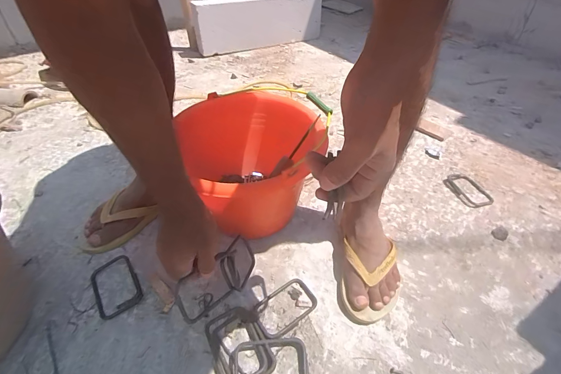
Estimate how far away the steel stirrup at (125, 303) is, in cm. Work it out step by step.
Edge pixels: (102, 265), (126, 311)
Physical size: about 8.9 cm
Size in pixels = sqrt((126 - 102)^2 + (311 - 265)^2) = 52 px
Focal length: about 310 px
Depth = focal length * physical size / size in pixels = 310 * 8.9 / 52 = 53.1 cm
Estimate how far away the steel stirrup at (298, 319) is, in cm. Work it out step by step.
Edge pixels: (259, 328), (311, 291)
Physical size: about 10.6 cm
Size in pixels = sqrt((311 - 259)^2 + (328 - 291)^2) = 64 px
Depth = focal length * physical size / size in pixels = 310 * 10.6 / 64 = 51.3 cm
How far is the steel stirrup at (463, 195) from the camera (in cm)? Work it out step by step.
Edge pixels: (450, 174), (484, 206)
Physical size: about 11.2 cm
Size in pixels = sqrt((484 - 450)^2 + (206 - 174)^2) = 47 px
Depth = focal length * physical size / size in pixels = 310 * 11.2 / 47 = 73.9 cm
